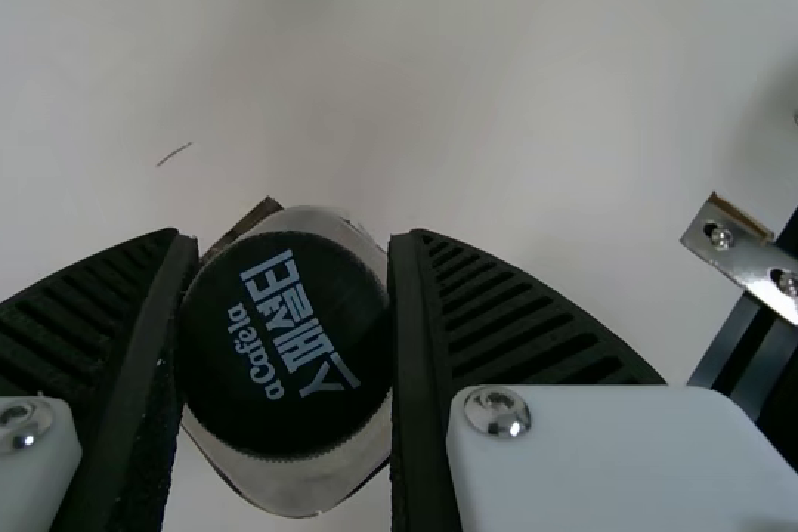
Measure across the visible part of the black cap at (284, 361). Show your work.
Real size ≈ 3.9 cm
Endpoints: (284, 232), (284, 457)
Apparent size = 457 - 232 = 225 px
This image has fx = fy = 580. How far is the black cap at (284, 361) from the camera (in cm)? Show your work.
Depth = focal length * real size / apparent size = 580 * 3.9 / 225 = 10.1 cm
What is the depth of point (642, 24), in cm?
36.0
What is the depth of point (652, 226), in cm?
31.3
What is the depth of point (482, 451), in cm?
6.3
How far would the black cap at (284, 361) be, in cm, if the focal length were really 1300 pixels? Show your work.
Depth = focal length * real size / apparent size = 1300 * 3.9 / 225 = 22.5 cm
